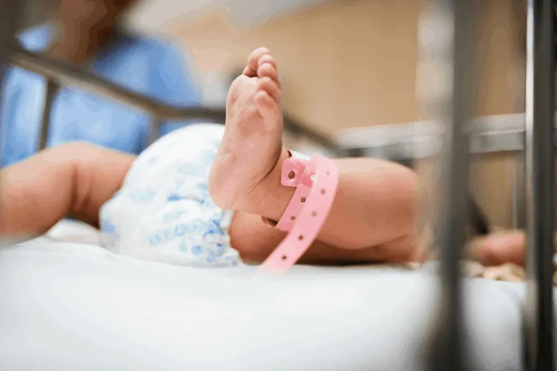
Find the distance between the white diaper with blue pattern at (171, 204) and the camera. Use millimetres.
Estimated at 415 mm.
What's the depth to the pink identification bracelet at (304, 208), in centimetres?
Roughly 38 cm from the viewpoint.
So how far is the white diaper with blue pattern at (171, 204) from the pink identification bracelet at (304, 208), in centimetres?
9 cm or so.
